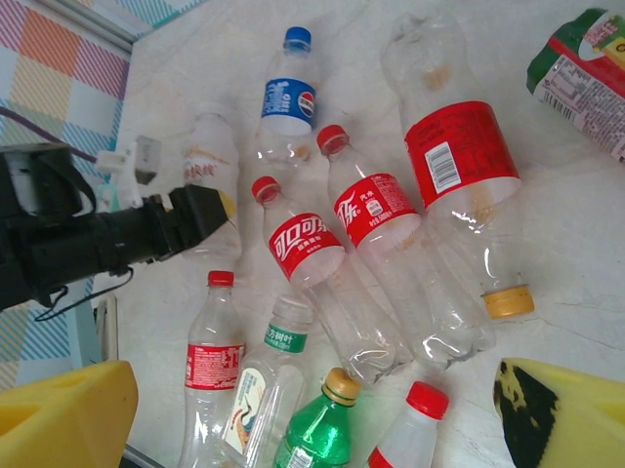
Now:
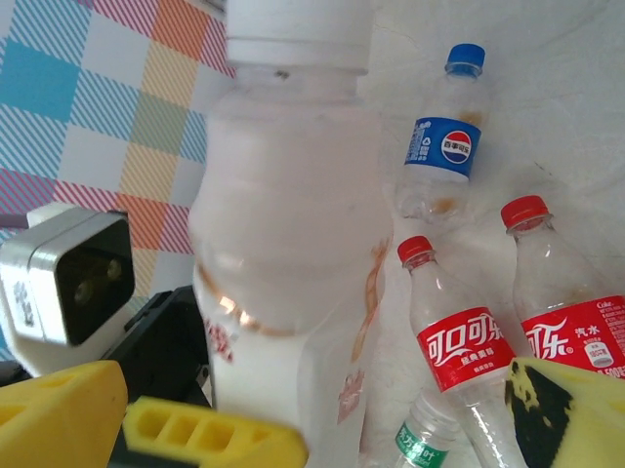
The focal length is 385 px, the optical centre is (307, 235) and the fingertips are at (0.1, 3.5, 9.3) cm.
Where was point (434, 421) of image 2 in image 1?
[290, 309]
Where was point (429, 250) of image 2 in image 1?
[273, 184]
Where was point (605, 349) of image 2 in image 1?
[378, 203]
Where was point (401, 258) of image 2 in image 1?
[254, 195]
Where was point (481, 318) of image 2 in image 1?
[312, 219]
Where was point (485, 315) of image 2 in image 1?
[315, 217]
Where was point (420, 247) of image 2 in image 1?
[267, 183]
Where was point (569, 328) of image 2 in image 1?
[357, 196]
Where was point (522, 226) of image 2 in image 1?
[331, 147]
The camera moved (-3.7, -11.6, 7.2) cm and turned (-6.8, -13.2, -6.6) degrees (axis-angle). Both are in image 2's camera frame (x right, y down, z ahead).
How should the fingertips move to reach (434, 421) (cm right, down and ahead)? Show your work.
Match in image 1: (290, 309)
Lens distortion: small
Without the rotation = (290, 309) rotated by (6.8, 13.2, 6.6) degrees = (373, 266)
Disparity in y = 266 - 421 = -155 px
Pixels from centre = 266 - 235 = 31 px
Depth = (focal length * move down - pixels from centre * move ahead) / disparity = (385 * (-11.6) - 31 * 7.2) / (-155) = (-4466 - 223.2) / (-155) = -4689.2 / (-155) = 30.3 cm
Right of the camera: about 10.0 cm
Down from the camera: about 14.9 cm
Offset = (right, down, depth) - fingertips = (10.0, 14.9, 30.3) - (0.1, 3.5, 9.3) = (9.9, 11.4, 21.0) cm
Between the fingers? no
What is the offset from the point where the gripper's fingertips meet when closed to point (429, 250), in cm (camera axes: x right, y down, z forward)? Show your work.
Match in image 1: (273, 184)
Lens distortion: small
Without the rotation = (273, 184) rotated by (6.8, 13.2, 6.6) degrees = (371, 137)
Disparity in y = 137 - 250 = -113 px
Pixels from centre = 137 - 235 = -98 px
Depth = (focal length * move down - pixels from centre * move ahead) / disparity = (385 * (-11.6) - (-98) * 7.2) / (-113) = (-4466 - (-705.6)) / (-113) = -3760.4 / (-113) = 33.3 cm
Right of the camera = (x - centre x) * depth / focal length = (429 - 307) * 33.3 / 385 = 10.6 cm
Down from the camera = (y - centre y) * depth / focal length = (250 - 235) * 33.3 / 385 = 1.3 cm
Offset = (right, down, depth) - fingertips = (10.6, 1.3, 33.3) - (0.1, 3.5, 9.3) = (10.5, -2.2, 24.0) cm
Between the fingers? no
